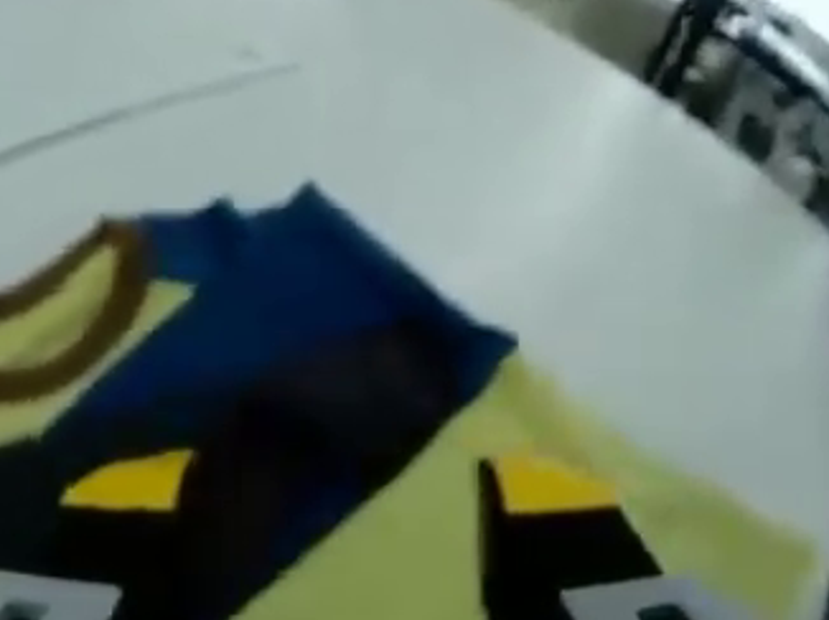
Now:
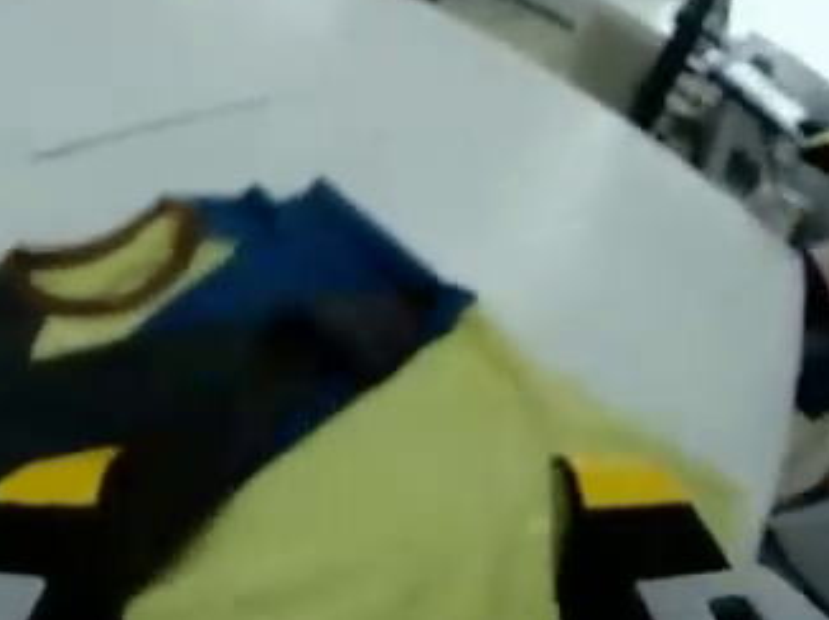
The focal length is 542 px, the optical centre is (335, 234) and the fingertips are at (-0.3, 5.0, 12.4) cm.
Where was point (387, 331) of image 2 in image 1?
[396, 400]
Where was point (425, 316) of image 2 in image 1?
[453, 377]
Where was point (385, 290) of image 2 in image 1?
[389, 337]
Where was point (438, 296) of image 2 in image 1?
[470, 345]
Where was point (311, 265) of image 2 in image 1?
[291, 306]
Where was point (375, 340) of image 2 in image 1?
[379, 416]
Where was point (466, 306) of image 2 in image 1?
[505, 355]
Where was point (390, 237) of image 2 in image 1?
[393, 259]
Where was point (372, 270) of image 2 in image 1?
[372, 308]
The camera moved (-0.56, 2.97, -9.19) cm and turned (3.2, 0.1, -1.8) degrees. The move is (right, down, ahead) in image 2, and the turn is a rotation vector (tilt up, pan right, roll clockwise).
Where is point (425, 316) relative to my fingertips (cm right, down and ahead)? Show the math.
Same point in image 1: (453, 377)
Lens distortion: small
Corrected for the turn = (453, 377) rotated by (-3.2, -0.1, 1.8) degrees = (449, 414)
Disparity in y = 414 − 316 = 98 px
Pixels from centre = 414 − 234 = 180 px
Depth = (focal length × move down − pixels from centre × move ahead) ÷ disparity = (542 × 2.97 − 180 × (-9.19)) ÷ 98 = (1609.74 − (-1654.2)) ÷ 98 = 3263.94 ÷ 98 = 33.3 cm
Right of the camera ≈ 5.7 cm
Down from the camera ≈ 5.1 cm
From the fingertips = (right, down, depth) − fingertips = (5.7, 5.1, 33.3) − (-0.3, 5.0, 12.4) = (6.0, 0.1, 20.9) cm
If I closed now, would that point be between the fingertips? no
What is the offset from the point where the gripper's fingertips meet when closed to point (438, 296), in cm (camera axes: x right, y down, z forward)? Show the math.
Same point in image 1: (470, 345)
Lens distortion: small
Corrected for the turn = (470, 345) rotated by (-3.2, -0.1, 1.8) degrees = (467, 381)
Disparity in y = 381 − 296 = 85 px
Pixels from centre = 381 − 234 = 147 px
Depth = (focal length × move down − pixels from centre × move ahead) ÷ disparity = (542 × 2.97 − 147 × (-9.19)) ÷ 85 = (1609.74 − (-1350.93)) ÷ 85 = 2960.67 ÷ 85 = 34.8 cm
Right of the camera = (x − centre x) × depth ÷ focal length = (438 − 335) × 34.8 ÷ 542 = 6.6 cm
Down from the camera = (y − centre y) × depth ÷ focal length = (296 − 234) × 34.8 ÷ 542 = 4.0 cm
From the fingertips = (right, down, depth) − fingertips = (6.6, 4.0, 34.8) − (-0.3, 5.0, 12.4) = (6.9, -1.0, 22.4) cm
If I closed now, would that point be between the fingertips? no
